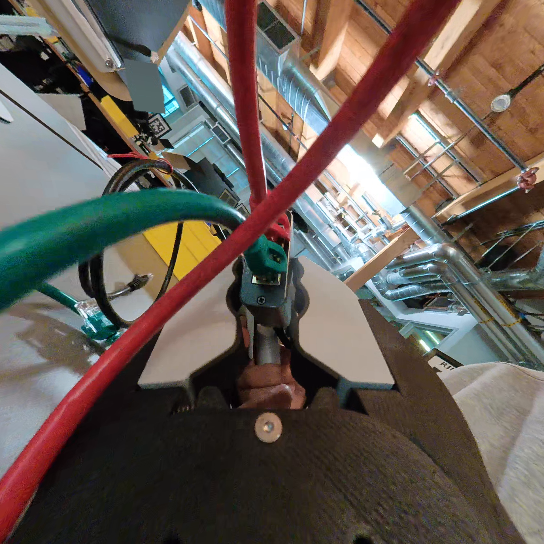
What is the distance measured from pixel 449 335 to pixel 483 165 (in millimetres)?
1995

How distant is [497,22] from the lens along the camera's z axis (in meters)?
1.725

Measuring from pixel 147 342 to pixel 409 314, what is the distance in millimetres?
4813

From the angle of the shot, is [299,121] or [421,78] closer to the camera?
[421,78]

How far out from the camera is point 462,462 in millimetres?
48

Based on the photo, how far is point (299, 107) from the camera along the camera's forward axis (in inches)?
112.47

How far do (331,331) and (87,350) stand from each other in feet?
0.532

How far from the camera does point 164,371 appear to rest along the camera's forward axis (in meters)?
0.065

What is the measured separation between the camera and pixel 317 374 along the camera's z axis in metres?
0.068

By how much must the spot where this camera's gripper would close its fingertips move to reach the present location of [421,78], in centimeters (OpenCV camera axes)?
(131.8, -169.3, 186.2)

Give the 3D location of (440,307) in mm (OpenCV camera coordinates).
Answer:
(2542, 536, 3438)

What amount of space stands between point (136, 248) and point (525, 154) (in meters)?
3.250

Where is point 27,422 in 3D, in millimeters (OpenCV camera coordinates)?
(-106, 65, 99)

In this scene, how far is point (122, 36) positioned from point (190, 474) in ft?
1.474

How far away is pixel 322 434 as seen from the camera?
0.049 metres

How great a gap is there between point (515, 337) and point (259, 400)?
3.255 metres

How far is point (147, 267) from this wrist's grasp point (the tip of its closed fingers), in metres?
0.267

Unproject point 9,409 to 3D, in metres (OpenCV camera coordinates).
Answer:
(-0.112, 0.058, 0.097)

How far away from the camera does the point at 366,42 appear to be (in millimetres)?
2585

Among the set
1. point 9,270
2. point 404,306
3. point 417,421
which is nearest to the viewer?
point 9,270

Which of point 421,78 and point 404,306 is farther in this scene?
point 404,306

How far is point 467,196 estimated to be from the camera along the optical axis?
2.535 meters

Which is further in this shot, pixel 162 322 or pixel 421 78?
pixel 421 78

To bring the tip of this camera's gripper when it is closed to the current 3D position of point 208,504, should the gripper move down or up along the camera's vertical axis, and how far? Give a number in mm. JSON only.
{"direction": "down", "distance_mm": 50}

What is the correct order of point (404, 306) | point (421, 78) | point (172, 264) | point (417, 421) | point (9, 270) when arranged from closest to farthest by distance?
1. point (9, 270)
2. point (417, 421)
3. point (172, 264)
4. point (421, 78)
5. point (404, 306)

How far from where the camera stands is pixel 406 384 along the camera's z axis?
0.062 m

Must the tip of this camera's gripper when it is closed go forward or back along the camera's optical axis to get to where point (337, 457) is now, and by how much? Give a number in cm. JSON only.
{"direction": "back", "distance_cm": 9.9}
